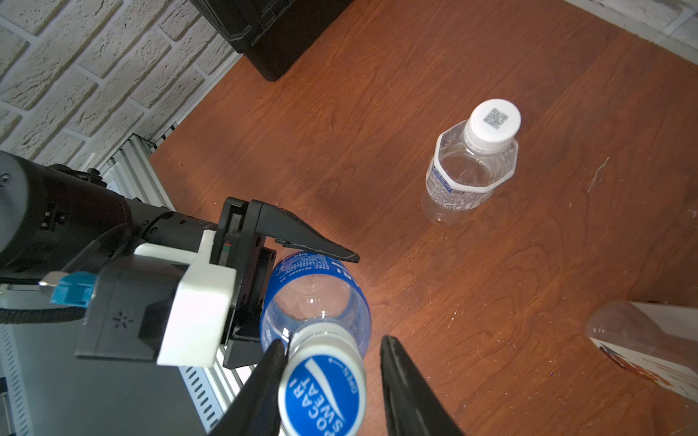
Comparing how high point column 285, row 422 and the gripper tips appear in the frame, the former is lower.
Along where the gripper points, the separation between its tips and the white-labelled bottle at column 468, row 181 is 0.126 m.
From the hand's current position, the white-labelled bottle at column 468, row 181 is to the right.
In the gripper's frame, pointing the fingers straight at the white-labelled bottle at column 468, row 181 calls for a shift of 0.105 m to the right and 0.022 m up.
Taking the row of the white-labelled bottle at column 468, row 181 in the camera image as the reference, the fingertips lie below it.
